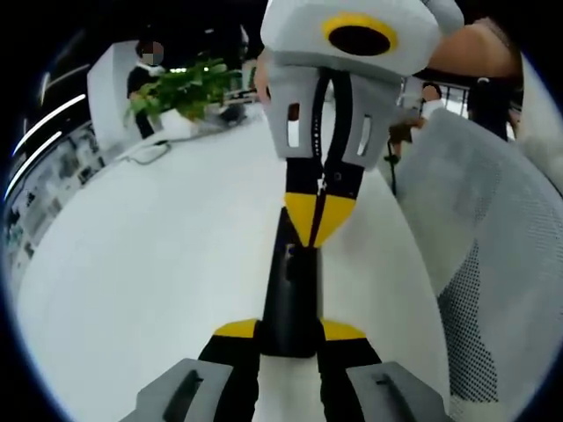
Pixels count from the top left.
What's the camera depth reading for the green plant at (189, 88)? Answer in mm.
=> approx. 378 mm
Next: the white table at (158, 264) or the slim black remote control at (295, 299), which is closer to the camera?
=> the slim black remote control
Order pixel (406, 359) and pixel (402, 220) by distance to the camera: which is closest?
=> pixel (406, 359)
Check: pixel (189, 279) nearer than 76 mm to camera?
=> no
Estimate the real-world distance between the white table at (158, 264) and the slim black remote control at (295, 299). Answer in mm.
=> approx. 149 mm
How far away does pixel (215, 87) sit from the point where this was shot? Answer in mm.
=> approx. 440 mm
